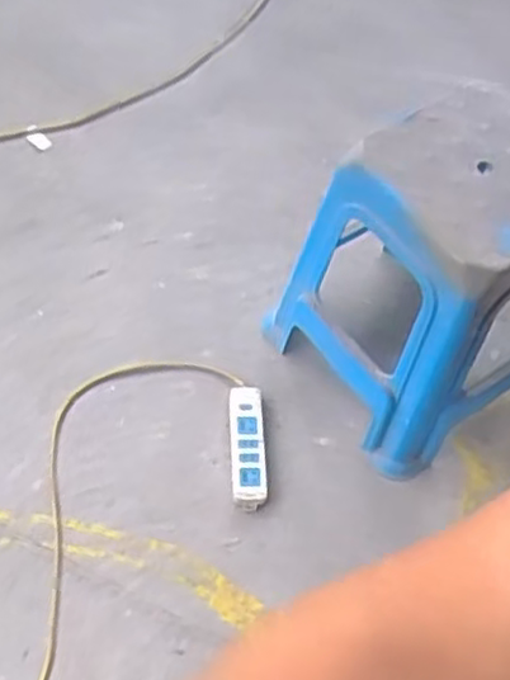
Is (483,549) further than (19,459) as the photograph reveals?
No

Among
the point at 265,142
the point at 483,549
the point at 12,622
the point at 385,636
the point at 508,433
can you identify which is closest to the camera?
the point at 483,549

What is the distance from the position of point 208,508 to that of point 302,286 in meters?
0.370

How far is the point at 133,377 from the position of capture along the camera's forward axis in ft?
4.672

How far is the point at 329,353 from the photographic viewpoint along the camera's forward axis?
1.351m

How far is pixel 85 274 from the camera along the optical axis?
5.049 ft

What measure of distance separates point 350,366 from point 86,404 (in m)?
0.425

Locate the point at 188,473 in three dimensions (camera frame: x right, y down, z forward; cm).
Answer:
(-10.5, 21.2, 135.6)

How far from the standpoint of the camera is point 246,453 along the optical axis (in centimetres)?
135.0

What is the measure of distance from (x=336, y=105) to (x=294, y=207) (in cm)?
29.1

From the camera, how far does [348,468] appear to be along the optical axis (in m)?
1.386

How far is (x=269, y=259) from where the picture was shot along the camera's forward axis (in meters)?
1.611

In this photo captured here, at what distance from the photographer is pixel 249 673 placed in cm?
33.3

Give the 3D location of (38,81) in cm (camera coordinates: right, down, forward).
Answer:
(-51.3, -61.1, 206.3)

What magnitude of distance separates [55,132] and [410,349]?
0.897 m

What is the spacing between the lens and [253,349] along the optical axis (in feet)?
4.941

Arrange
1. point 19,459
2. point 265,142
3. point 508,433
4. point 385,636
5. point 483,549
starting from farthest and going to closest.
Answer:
1. point 265,142
2. point 508,433
3. point 19,459
4. point 385,636
5. point 483,549

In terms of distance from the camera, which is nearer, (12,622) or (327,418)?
(12,622)

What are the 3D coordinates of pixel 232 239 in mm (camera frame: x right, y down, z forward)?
(-42, -188, 1630)

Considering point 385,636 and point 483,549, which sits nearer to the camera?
point 483,549

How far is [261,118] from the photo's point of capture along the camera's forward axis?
1.759 meters

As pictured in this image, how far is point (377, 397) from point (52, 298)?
0.595 metres

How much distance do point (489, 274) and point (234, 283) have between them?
596 millimetres
